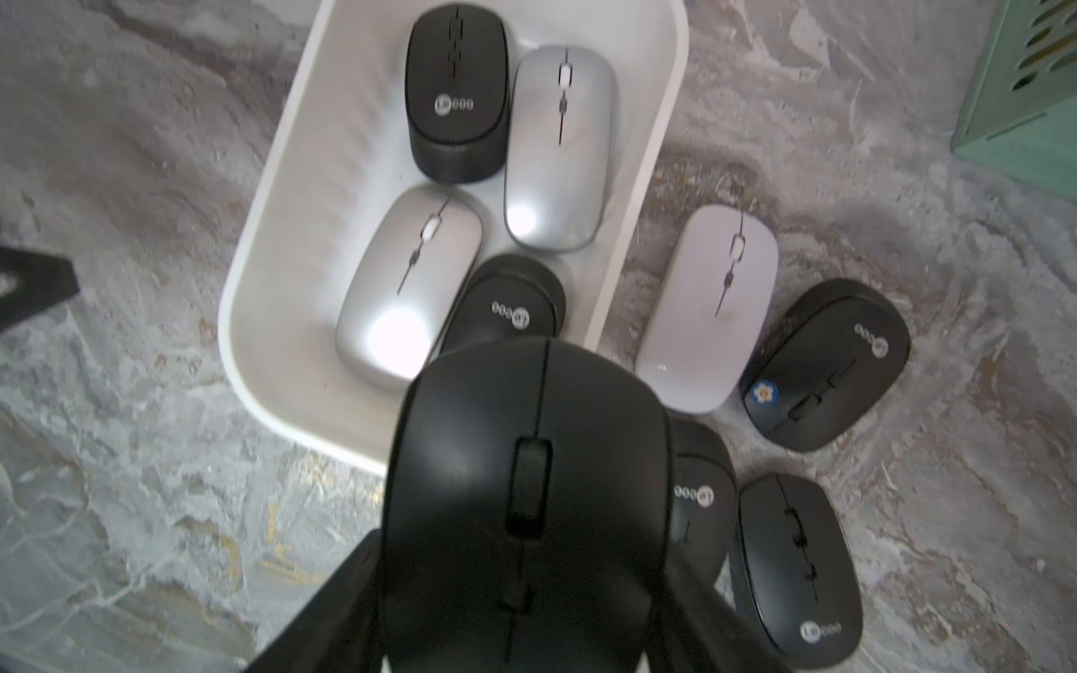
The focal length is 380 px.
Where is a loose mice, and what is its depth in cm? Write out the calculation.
Location: (707, 309)
Opposite edges: (660, 293), (761, 330)
Size in pixels = √((761 − 660)² + (330 − 293)²) = 108 px
Actual size ≈ 5.8 cm
Distance = focal length × actual size / size in pixels = 380 × 5.8 / 108 = 20.4 cm
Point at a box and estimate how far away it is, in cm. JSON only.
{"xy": [261, 243], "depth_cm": 17.0}
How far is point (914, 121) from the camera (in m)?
0.232
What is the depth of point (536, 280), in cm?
20.1
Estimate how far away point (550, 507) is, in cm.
7.0
